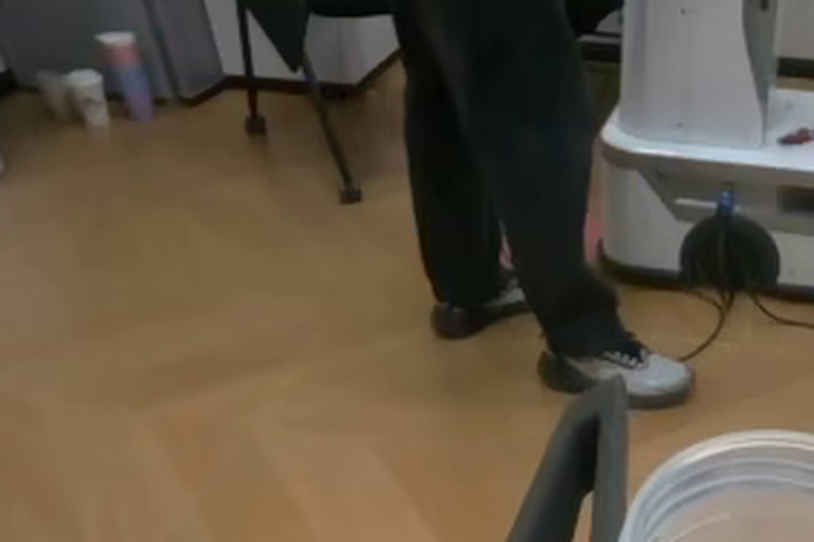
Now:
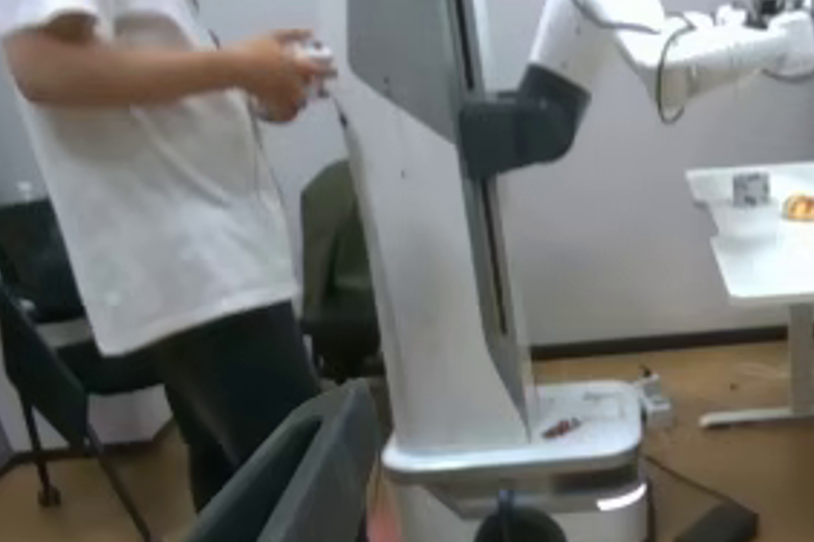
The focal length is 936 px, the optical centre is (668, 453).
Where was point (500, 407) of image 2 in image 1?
[741, 98]
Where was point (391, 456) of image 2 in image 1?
[611, 132]
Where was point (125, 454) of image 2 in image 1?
[334, 95]
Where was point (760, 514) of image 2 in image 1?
out of view
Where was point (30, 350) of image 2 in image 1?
out of view
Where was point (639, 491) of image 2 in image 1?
out of view
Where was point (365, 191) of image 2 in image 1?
out of view
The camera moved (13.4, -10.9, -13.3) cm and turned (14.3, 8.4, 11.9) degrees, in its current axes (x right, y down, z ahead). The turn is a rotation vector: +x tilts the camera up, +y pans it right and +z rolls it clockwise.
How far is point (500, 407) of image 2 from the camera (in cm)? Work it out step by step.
Match in image 1: (741, 98)
Lens distortion: small
With the camera's turn undone = (741, 98) rotated by (-14.3, -8.4, -11.9) degrees = (556, 352)
Parallax in x = 556 - 500 = 56 px
Pixels from centre = 556 - 668 = -112 px
Depth = (focal length * move right - pixels from centre * move ahead) / parallax = (936 * 13.4 - (-112) * (-13.3)) / 56 = (12542.4 - 1489.6) / 56 = 11052.8 / 56 = 197.4 cm
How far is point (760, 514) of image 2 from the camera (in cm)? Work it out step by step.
Match in image 1: out of view, so can't triangulate
Depth by eye: about 226.7 cm
